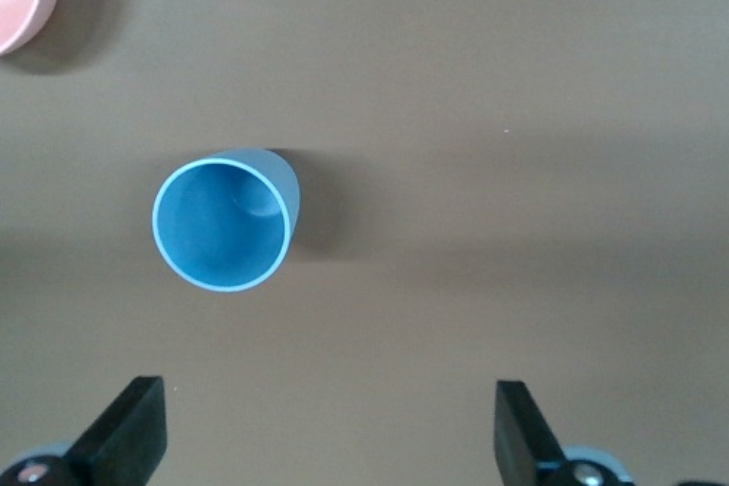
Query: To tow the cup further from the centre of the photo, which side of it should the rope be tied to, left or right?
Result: Left.
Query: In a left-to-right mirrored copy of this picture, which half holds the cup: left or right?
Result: Right.
